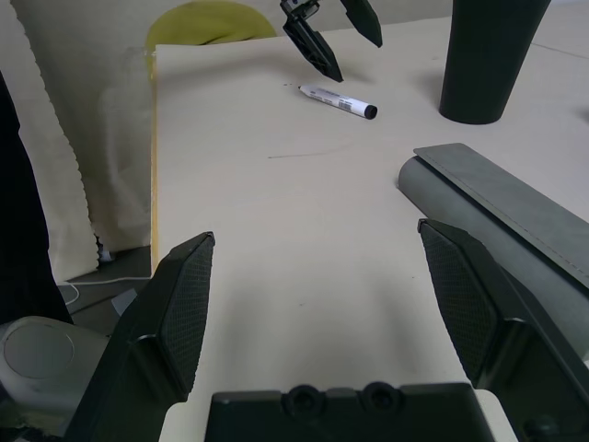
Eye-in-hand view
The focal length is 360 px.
Compute the depth of point [438, 195] in camera coordinates. Measure in centimetres. Just the number.
24.1

Depth to point [302, 43], please. Measure in centimetres. Just the number.
38.0

Depth estimate for point [287, 301], please. Measure in centimetres. Just the number.
20.0

What depth would a depth sensor at the camera report for point [140, 191]? Measure in centimetres. Just the number.
113.8

Point [261, 173] or point [139, 271], which one's closer?
point [261, 173]

Let me check the distance from point [140, 191] to point [365, 246]. Measure in centimetres. Just the number.
105.0

